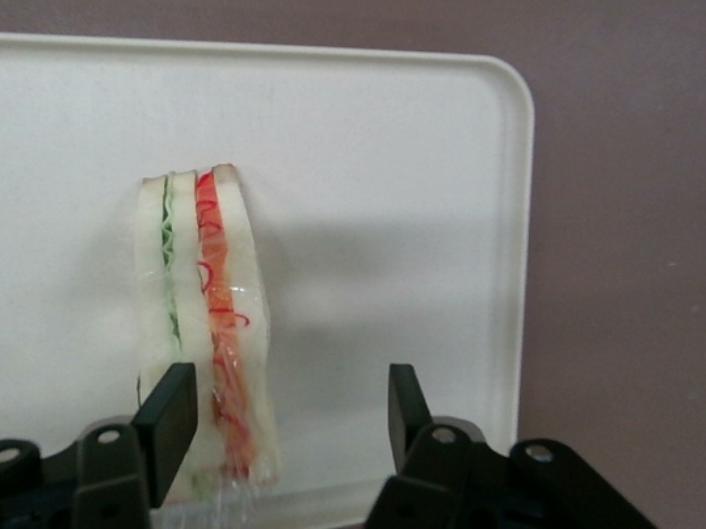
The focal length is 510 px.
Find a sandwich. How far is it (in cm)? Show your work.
Pixel: (205, 320)
Endpoints: (192, 172), (213, 500)
Apparent size = √((213 − 192)² + (500 − 172)²) = 329 px
Real size ≈ 14.1 cm
Distance from the camera = focal length × real size ÷ apparent size = 510 × 14.1 ÷ 329 = 21.9 cm
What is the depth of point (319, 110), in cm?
26.6
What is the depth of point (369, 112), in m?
0.27
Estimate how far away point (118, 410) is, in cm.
25.8
